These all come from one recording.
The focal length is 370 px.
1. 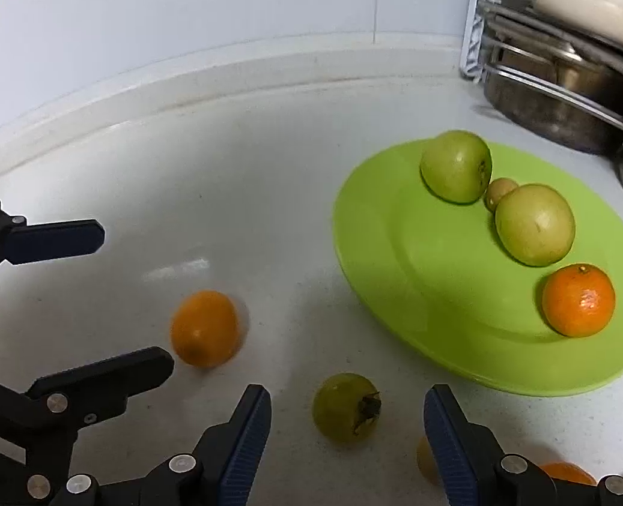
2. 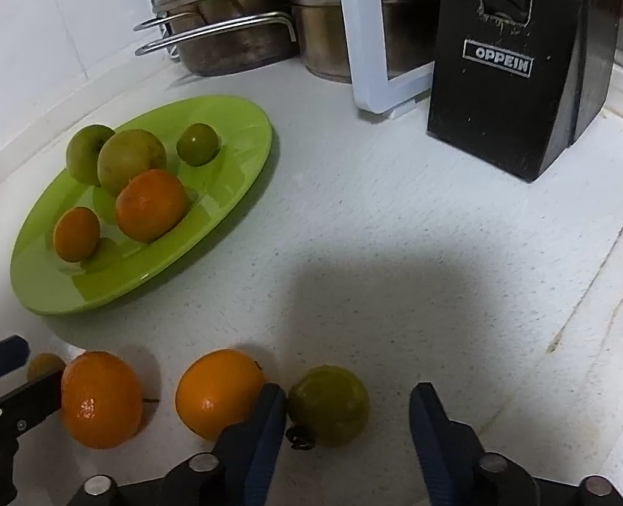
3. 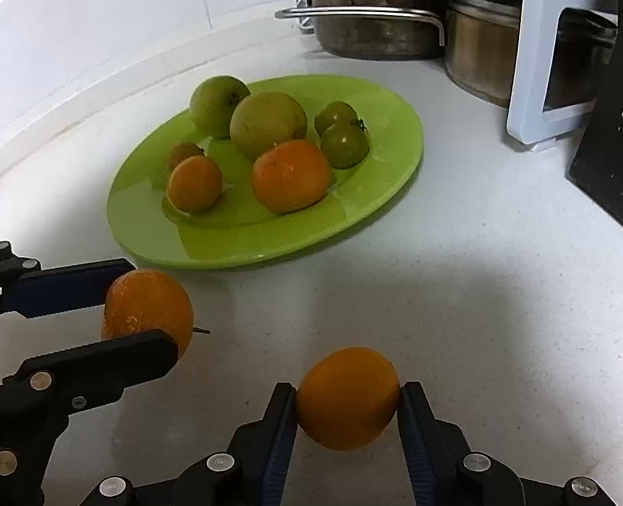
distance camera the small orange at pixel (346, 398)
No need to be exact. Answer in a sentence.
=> In camera coordinates, the small orange at pixel (346, 398) has a depth of 104 millimeters.
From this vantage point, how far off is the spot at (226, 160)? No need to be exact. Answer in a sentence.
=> Seen from the camera, the spot at (226, 160) lies at a depth of 257 millimeters.
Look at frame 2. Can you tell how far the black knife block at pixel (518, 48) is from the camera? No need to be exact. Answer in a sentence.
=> The camera sees the black knife block at pixel (518, 48) at a depth of 148 millimeters.
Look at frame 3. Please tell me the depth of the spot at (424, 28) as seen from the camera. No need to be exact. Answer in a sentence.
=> The distance between the lens and the spot at (424, 28) is 323 millimeters.
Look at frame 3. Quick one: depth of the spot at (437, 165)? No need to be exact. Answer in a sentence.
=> As far as I can tell, the spot at (437, 165) is 225 millimeters from the camera.
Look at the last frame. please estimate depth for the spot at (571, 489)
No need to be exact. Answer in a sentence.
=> The spot at (571, 489) appears at a camera distance of 52 millimeters.
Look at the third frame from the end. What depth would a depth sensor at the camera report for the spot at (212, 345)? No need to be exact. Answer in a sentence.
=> The spot at (212, 345) sits 160 millimeters from the camera.
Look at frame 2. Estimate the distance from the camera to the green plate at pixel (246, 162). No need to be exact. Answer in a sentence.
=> Seen from the camera, the green plate at pixel (246, 162) lies at a depth of 215 millimeters.
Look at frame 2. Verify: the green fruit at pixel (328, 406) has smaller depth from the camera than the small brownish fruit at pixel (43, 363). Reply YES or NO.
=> YES
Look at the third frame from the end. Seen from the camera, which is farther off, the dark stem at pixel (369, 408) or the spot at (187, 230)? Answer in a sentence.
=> For the dark stem at pixel (369, 408) versus the spot at (187, 230), the deeper object is the spot at (187, 230).
